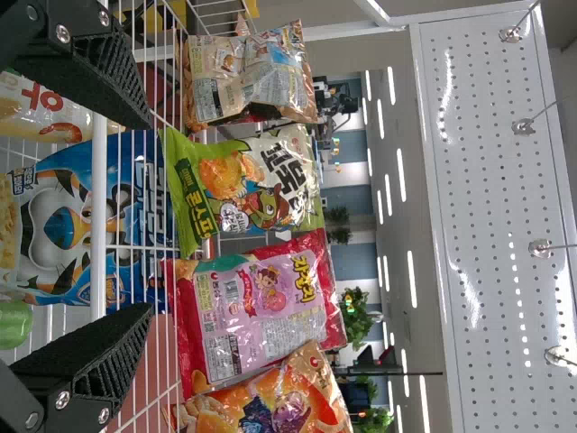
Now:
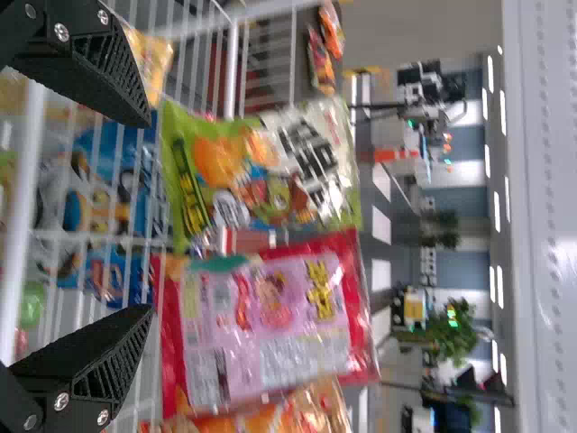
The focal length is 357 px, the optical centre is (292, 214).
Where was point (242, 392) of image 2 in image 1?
[251, 365]
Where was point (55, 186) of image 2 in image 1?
[44, 205]
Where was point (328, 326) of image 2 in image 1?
[311, 306]
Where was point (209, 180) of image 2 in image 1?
[216, 194]
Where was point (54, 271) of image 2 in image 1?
[50, 286]
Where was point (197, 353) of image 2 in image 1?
[214, 338]
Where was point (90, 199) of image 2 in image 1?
[84, 216]
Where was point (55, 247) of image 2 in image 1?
[50, 264]
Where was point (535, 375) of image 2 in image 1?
[452, 315]
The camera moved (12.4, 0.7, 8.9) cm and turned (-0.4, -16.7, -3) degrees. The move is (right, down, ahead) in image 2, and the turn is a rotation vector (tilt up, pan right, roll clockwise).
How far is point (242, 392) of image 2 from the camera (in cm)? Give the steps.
Same point in image 1: (251, 365)
Lens distortion: small
Without the rotation = (251, 365) rotated by (0.4, 16.7, 3) degrees = (348, 363)
Disparity in x = 348 − 242 = 106 px
Pixels from centre = 348 − 292 = 56 px
Depth = (focal length × move right − pixels from centre × move ahead) / disparity = (357 × 12.4 − 56 × 8.9) / 106 = (4426.8 − 498.4) / 106 = 3928.4 / 106 = 37.1 cm
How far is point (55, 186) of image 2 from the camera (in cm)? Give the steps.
Same point in image 1: (44, 205)
Lens distortion: small
Without the rotation = (44, 205) rotated by (0.4, 16.7, 3) degrees = (176, 195)
Disparity in x = 176 − 55 = 121 px
Pixels from centre = 176 − 292 = -116 px
Depth = (focal length × move right − pixels from centre × move ahead) / disparity = (357 × 12.4 − (-116) × 8.9) / 121 = (4426.8 − (-1032.4)) / 121 = 5459.2 / 121 = 45.1 cm
